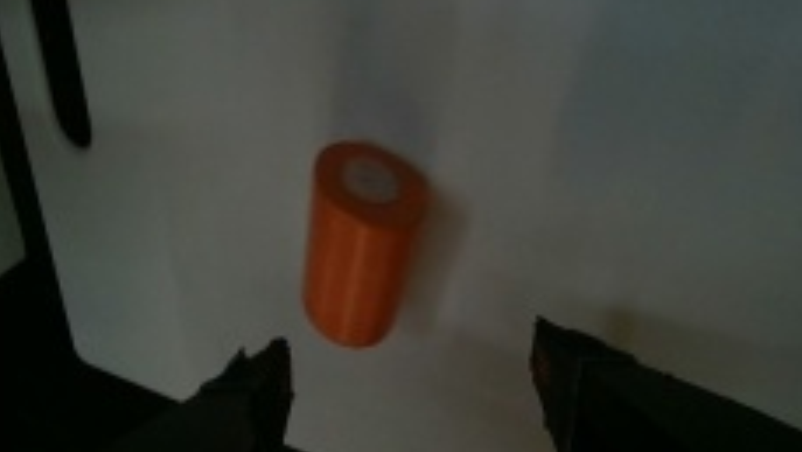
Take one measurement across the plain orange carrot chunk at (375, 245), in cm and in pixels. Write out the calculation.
Actual size ≈ 3.4 cm
Endpoints: (309, 238), (414, 250)
Size in pixels = √((414 − 309)² + (250 − 238)²) = 106 px
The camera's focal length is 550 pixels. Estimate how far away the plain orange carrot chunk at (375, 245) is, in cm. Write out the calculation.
Distance from the camera = focal length × actual size ÷ size in pixels = 550 × 3.4 ÷ 106 = 17.6 cm
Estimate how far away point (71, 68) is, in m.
0.235
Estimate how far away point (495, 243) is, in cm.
18.6
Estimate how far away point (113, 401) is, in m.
0.315
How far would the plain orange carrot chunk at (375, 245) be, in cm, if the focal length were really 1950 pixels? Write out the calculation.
Distance from the camera = focal length × actual size ÷ size in pixels = 1950 × 3.4 ÷ 106 = 62.5 cm
